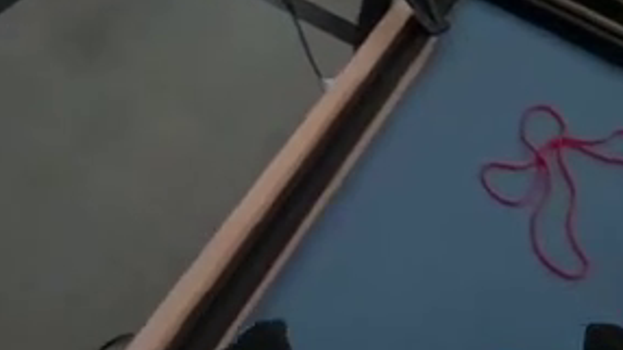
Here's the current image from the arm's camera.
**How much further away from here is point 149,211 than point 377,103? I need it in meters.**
roughly 0.928 metres

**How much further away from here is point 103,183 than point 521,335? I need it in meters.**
roughly 1.049 metres

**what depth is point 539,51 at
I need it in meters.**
roughly 0.579 metres

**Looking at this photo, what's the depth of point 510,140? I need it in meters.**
roughly 0.520 metres

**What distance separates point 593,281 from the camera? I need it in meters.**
roughly 0.455 metres

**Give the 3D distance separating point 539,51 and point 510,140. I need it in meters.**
roughly 0.105 metres

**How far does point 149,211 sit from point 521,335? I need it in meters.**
roughly 1.116 metres

